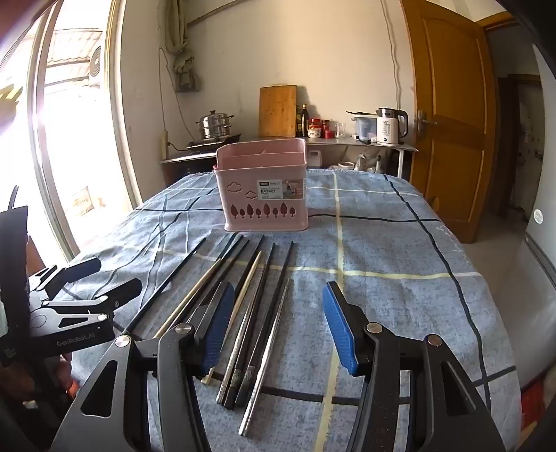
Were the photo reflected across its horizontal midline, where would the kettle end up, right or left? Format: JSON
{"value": "right"}
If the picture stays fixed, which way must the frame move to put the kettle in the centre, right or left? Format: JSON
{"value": "right"}
